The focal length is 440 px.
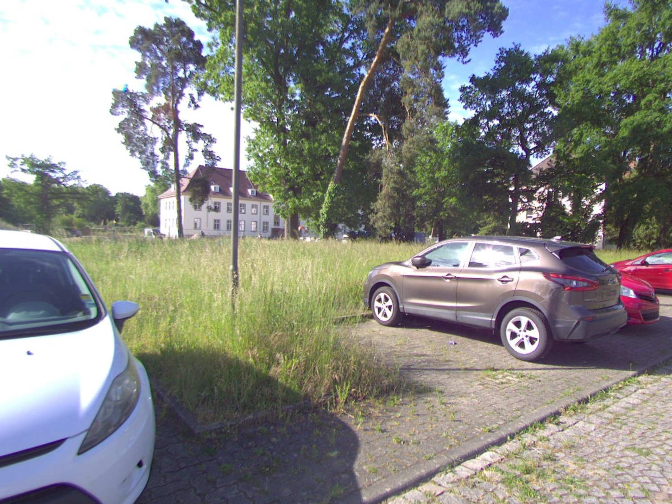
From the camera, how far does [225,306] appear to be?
16.7 ft

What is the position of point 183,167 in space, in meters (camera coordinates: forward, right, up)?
(45.44, -15.25, 8.21)

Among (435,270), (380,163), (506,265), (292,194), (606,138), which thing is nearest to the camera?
(506,265)

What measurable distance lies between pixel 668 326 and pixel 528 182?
114ft

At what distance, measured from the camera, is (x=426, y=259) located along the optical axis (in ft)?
23.3

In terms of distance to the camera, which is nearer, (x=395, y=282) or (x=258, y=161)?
(x=395, y=282)

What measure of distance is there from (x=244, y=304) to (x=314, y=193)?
90.4 feet

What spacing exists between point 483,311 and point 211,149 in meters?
42.8

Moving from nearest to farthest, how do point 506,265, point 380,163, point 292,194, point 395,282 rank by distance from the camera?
point 506,265 → point 395,282 → point 380,163 → point 292,194

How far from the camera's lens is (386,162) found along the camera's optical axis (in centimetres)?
2802

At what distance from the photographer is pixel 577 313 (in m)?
5.25

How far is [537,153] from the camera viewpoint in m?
41.9

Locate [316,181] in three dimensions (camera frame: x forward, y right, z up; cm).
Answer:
(3836, -168, 589)

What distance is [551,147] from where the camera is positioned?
47.3 meters

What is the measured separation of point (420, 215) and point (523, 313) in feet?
185

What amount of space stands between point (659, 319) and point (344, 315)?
18.7 ft

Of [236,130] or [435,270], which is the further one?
[435,270]

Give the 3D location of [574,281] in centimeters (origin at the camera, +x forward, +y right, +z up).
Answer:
(530, 294, -35)

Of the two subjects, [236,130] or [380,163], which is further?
[380,163]

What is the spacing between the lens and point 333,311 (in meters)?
8.01

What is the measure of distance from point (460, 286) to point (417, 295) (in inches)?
35.5

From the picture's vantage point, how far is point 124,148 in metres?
43.1

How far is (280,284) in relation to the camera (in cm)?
536
